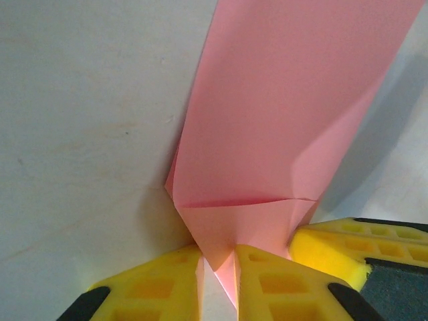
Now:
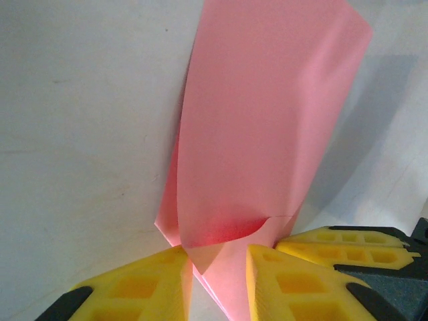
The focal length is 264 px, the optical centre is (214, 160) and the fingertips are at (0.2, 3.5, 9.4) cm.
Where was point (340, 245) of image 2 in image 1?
[369, 237]
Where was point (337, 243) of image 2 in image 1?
[365, 236]
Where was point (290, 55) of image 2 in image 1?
out of view
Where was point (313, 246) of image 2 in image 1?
[338, 236]
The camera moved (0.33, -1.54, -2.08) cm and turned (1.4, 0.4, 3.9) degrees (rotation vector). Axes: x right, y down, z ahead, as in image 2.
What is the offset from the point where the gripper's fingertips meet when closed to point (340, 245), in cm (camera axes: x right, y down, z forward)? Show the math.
In image 1: (369, 237)
Lens distortion: small
Without the rotation = (369, 237) rotated by (-1.4, -0.4, -3.9) degrees = (373, 233)
Disparity in x = 373 − 340 = 33 px
Pixels from centre = 373 − 214 = 159 px
Depth = (focal length × move right − pixels from centre × move ahead) / disparity = (264 × 0.33 − 159 × (-2.08)) / 33 = (87.12 − (-330.72)) / 33 = 417.84 / 33 = 12.7 cm
Right of the camera = (x − centre x) × depth / focal length = (340 − 214) × 12.7 / 264 = 6.1 cm
Down from the camera = (y − centre y) × depth / focal length = (245 − 160) × 12.7 / 264 = 4.1 cm
Offset = (right, down, depth) − fingertips = (6.1, 4.1, 12.7) − (0.2, 3.5, 9.4) = (5.9, 0.6, 3.3) cm
Between the fingers? no
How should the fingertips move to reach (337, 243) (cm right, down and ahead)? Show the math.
In image 1: (365, 236)
Lens distortion: small
Without the rotation = (365, 236) rotated by (-1.4, -0.4, -3.9) degrees = (369, 232)
Disparity in x = 369 − 337 = 32 px
Pixels from centre = 369 − 214 = 155 px
Depth = (focal length × move right − pixels from centre × move ahead) / disparity = (264 × 0.33 − 155 × (-2.08)) / 32 = (87.12 − (-322.4)) / 32 = 409.52 / 32 = 12.8 cm
Right of the camera = (x − centre x) × depth / focal length = (337 − 214) × 12.8 / 264 = 6.0 cm
Down from the camera = (y − centre y) × depth / focal length = (243 − 160) × 12.8 / 264 = 4.0 cm
Offset = (right, down, depth) − fingertips = (6.0, 4.0, 12.8) − (0.2, 3.5, 9.4) = (5.8, 0.5, 3.4) cm
Between the fingers? no
